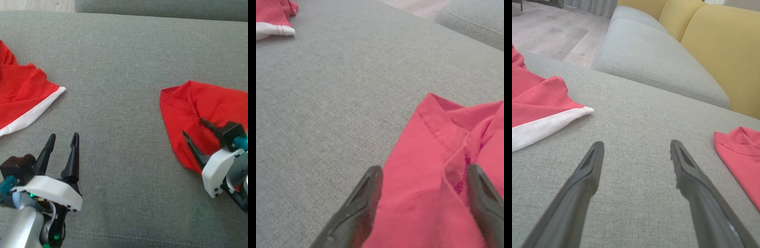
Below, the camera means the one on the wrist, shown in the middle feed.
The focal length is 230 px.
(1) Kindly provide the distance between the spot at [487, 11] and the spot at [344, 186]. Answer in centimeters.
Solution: about 49.4 cm
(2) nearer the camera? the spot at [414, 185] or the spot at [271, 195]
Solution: the spot at [414, 185]
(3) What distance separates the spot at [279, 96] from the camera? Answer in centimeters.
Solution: about 23.3 cm
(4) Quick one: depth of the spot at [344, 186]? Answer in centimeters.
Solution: about 16.2 cm
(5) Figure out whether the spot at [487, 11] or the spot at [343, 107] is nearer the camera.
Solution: the spot at [343, 107]
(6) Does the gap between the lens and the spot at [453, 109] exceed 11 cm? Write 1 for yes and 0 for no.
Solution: 1
